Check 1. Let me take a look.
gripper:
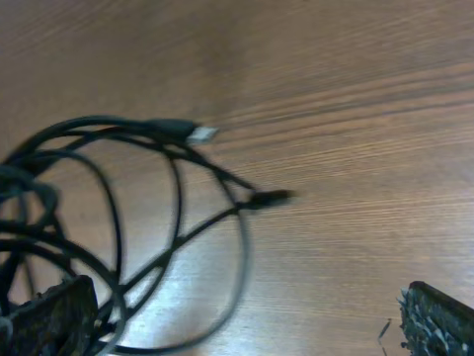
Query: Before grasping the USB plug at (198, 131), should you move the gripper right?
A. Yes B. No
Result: B.
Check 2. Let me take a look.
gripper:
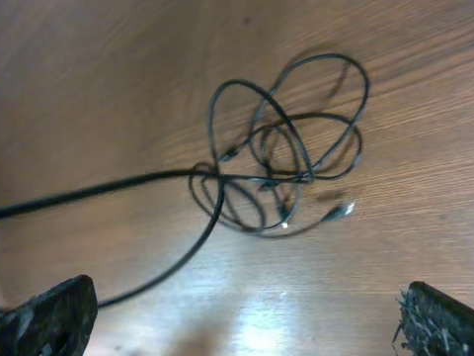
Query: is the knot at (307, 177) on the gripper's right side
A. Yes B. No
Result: A.
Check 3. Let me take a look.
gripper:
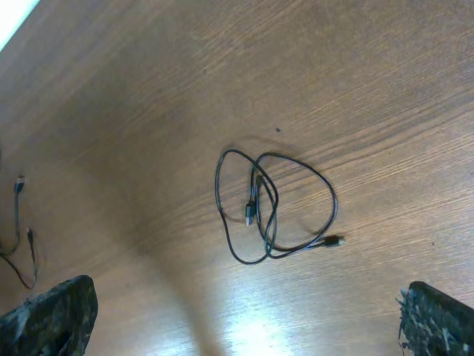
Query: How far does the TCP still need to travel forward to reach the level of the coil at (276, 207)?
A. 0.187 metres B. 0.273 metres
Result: B.
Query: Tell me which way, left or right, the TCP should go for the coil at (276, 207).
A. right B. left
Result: A.
